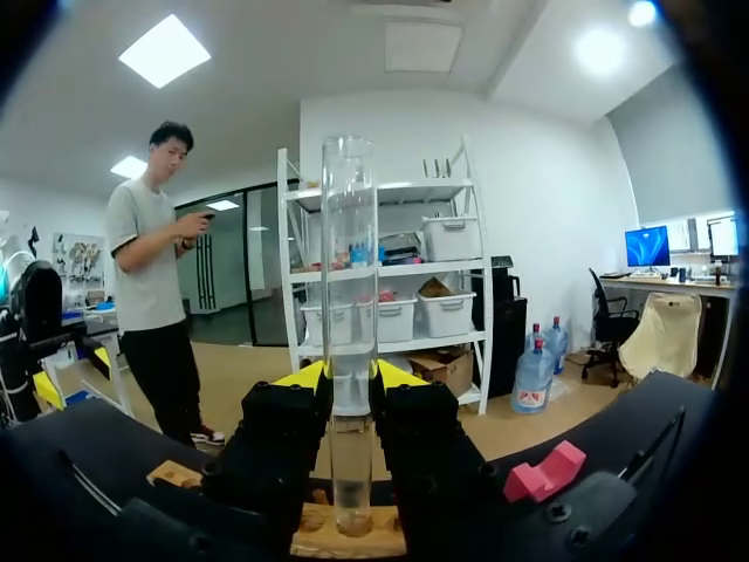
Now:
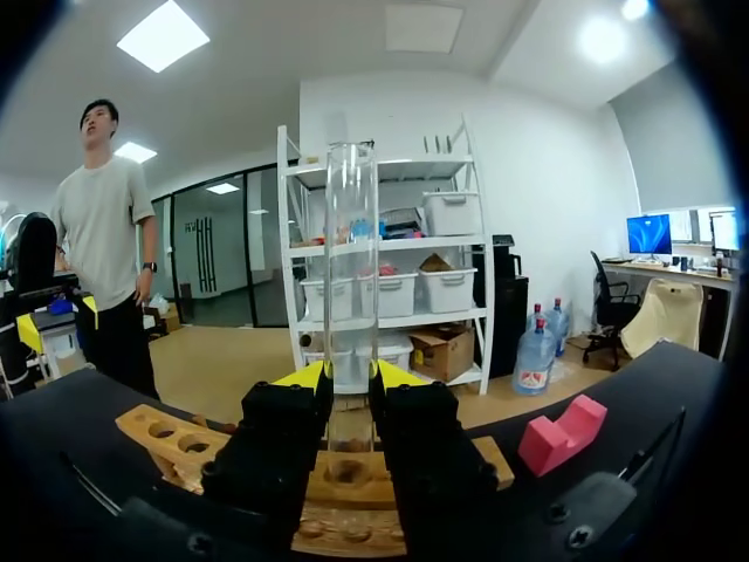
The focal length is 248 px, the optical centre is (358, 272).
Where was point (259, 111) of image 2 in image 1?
[259, 130]
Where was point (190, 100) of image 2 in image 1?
[191, 116]
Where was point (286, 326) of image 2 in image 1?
[285, 345]
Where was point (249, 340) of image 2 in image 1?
[248, 358]
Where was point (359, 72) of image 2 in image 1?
[359, 92]
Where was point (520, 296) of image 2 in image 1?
[518, 317]
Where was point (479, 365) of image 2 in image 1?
[478, 386]
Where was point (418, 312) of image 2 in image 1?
[417, 336]
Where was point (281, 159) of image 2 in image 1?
[281, 181]
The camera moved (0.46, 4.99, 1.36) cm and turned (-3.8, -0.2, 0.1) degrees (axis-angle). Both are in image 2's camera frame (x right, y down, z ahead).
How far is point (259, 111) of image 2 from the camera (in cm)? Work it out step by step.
In image 1: (259, 130)
Lens distortion: too large to triangulate
Depth ≈ 217.8 cm
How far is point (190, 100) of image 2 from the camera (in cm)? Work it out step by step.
In image 1: (191, 116)
Lens distortion: too large to triangulate
Depth ≈ 163.6 cm
